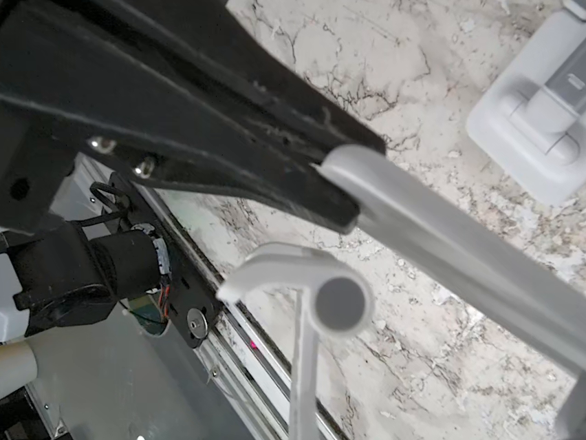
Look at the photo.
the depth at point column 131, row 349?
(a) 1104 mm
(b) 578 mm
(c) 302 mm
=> (b) 578 mm
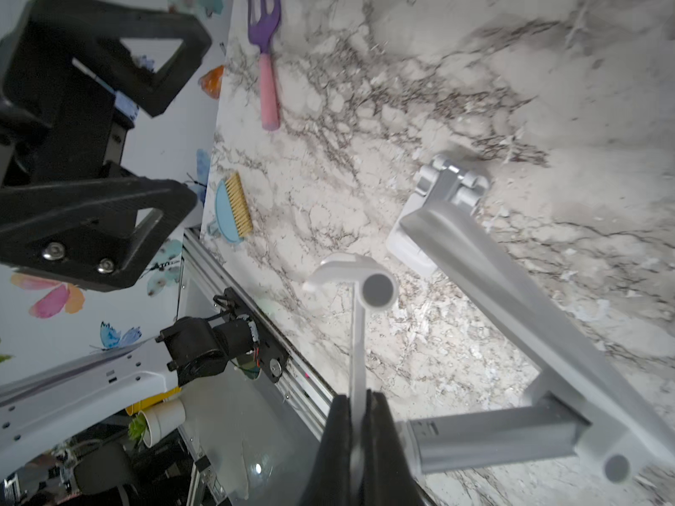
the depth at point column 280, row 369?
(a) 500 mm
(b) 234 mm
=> (a) 500 mm
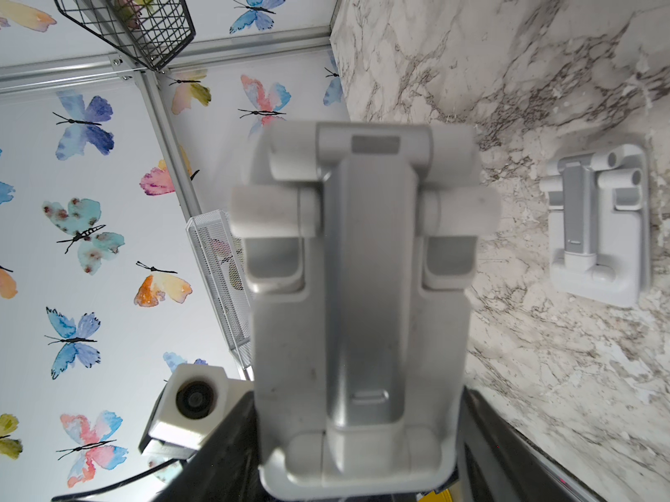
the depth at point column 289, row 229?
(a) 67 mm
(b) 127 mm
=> (a) 67 mm
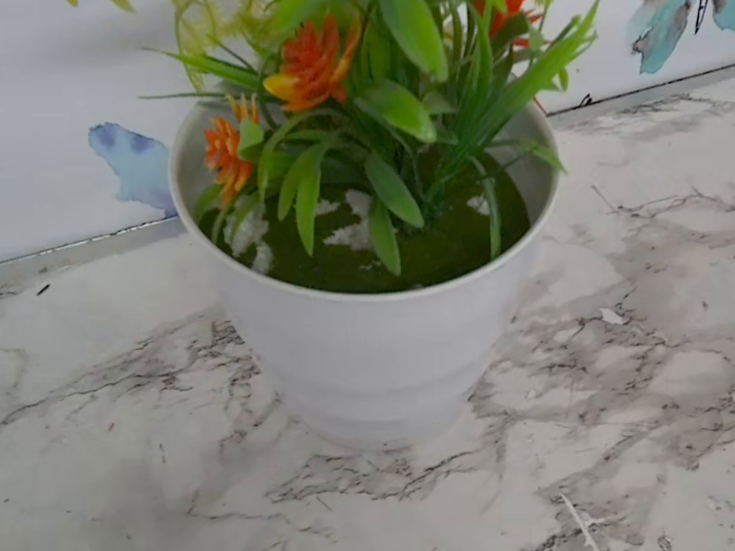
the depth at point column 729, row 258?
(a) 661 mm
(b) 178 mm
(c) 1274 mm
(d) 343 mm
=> (d) 343 mm
